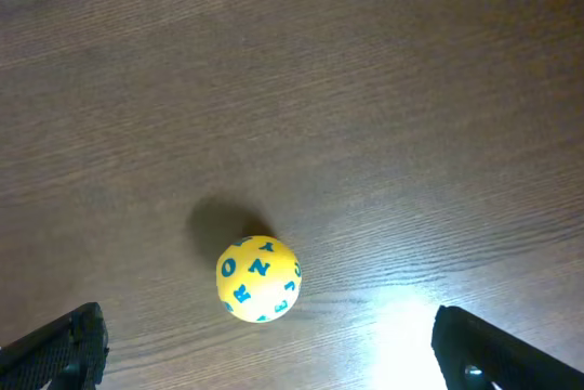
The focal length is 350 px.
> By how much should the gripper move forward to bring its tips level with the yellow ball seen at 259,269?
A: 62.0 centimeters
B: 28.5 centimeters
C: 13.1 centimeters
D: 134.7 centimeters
C
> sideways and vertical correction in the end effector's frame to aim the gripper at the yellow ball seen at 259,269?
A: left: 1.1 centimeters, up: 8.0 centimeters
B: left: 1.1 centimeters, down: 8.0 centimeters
B
